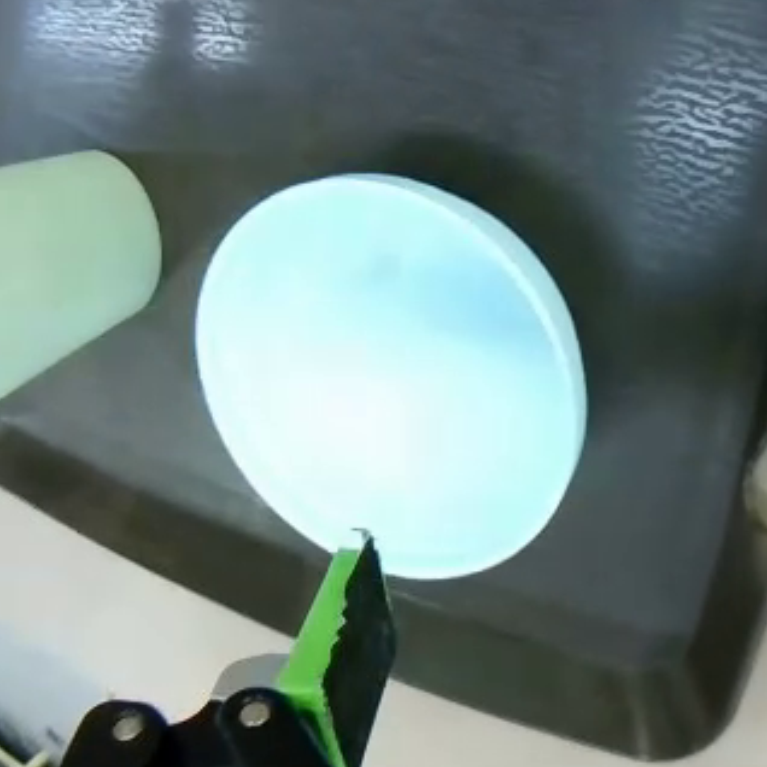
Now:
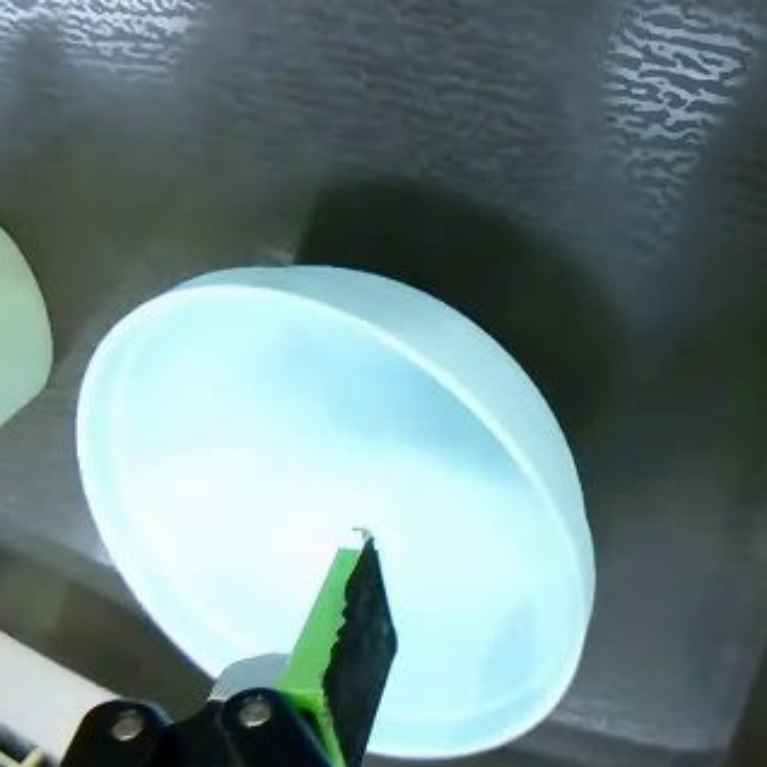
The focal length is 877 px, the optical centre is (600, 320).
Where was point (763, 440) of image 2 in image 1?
[721, 340]
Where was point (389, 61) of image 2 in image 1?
[457, 47]
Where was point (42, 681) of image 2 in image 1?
[91, 596]
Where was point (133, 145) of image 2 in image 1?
[252, 104]
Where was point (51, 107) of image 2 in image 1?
[185, 72]
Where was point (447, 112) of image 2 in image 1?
[497, 85]
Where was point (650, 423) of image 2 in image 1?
[635, 325]
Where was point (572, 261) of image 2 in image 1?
[583, 197]
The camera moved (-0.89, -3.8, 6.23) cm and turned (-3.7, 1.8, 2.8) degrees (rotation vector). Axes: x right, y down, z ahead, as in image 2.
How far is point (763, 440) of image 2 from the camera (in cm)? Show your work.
In image 1: (721, 340)
Lens distortion: small
With the camera's turn undone = (721, 340) rotated by (3.7, -1.8, -2.8) degrees = (693, 278)
Disparity in y = 278 - 440 = -162 px
Pixels from centre = 278 - 320 = -42 px
Depth = (focal length × move down - pixels from centre × move ahead) / disparity = (877 × (-3.8) - (-42) × 6.23) / (-162) = (-3332.6 - (-261.66)) / (-162) = -3070.94 / (-162) = 19.0 cm
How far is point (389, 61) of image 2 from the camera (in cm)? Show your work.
In image 1: (457, 47)
Lens distortion: too large to triangulate
Depth by eye ≈ 17.3 cm
